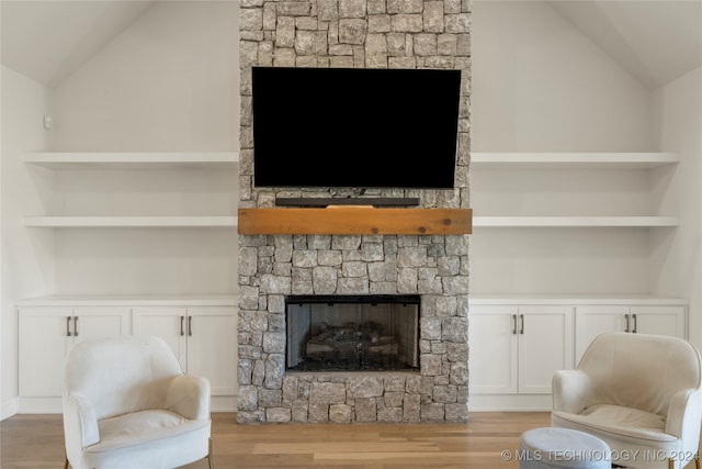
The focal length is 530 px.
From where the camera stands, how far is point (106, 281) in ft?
15.2

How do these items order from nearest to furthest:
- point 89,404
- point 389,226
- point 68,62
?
point 89,404 → point 389,226 → point 68,62

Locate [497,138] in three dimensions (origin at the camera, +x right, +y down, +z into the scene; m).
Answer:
(1.30, -0.85, 4.67)

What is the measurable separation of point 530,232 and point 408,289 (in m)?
1.45

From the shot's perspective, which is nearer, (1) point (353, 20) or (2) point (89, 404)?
(2) point (89, 404)

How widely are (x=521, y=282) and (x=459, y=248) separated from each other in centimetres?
106

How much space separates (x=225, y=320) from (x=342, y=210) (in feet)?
4.21

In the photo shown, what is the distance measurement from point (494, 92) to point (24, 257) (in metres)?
4.15

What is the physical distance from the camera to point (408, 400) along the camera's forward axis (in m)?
3.92

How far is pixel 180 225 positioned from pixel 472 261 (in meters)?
2.51

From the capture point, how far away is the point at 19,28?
3.72 m

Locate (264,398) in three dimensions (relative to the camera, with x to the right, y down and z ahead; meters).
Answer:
(-0.64, 1.22, 3.91)

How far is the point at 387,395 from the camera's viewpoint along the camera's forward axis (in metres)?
3.92

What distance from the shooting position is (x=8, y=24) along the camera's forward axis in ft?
11.9

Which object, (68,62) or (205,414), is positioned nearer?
(205,414)

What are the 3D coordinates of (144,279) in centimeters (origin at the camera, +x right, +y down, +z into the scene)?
(-182, 40, 463)

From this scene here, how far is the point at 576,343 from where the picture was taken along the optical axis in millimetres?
4148

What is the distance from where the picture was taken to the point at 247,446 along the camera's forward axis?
3.46 metres

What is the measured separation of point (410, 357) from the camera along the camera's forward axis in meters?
4.11

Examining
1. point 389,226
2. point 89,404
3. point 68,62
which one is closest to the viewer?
point 89,404

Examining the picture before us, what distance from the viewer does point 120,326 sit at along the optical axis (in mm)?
4094

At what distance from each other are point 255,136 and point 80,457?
2.29 metres
